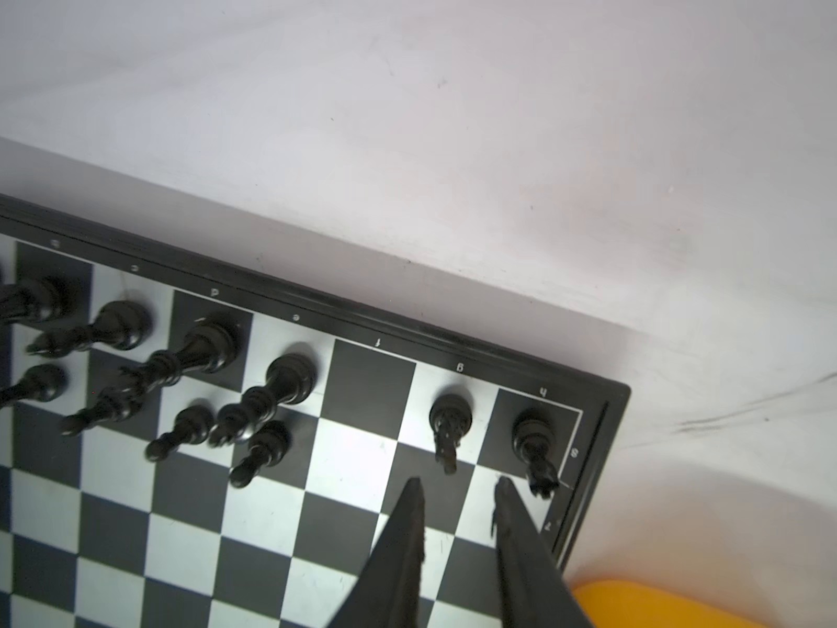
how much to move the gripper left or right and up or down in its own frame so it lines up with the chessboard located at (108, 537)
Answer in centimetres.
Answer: Left by 17.0 centimetres, down by 9.1 centimetres.
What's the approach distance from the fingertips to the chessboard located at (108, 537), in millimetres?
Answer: 45 millimetres.
